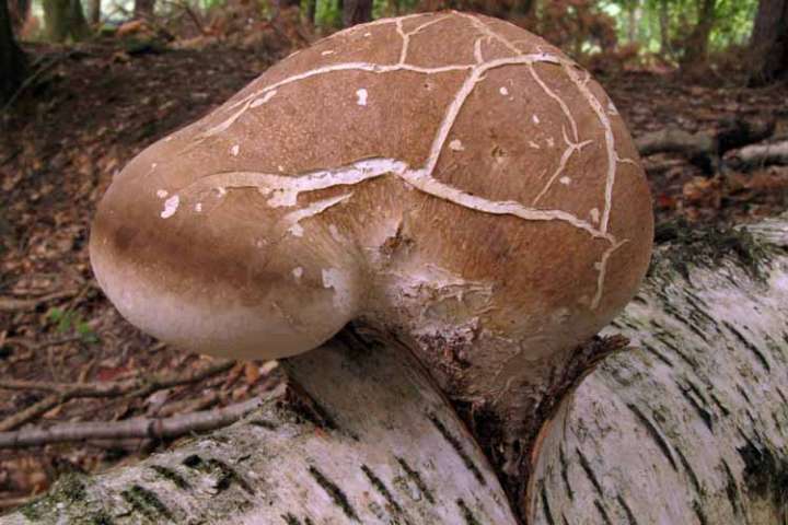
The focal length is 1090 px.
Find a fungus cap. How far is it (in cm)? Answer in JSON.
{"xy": [384, 200], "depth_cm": 29.7}
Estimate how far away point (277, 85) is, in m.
0.31
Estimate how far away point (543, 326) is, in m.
0.30
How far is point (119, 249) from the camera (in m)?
0.29
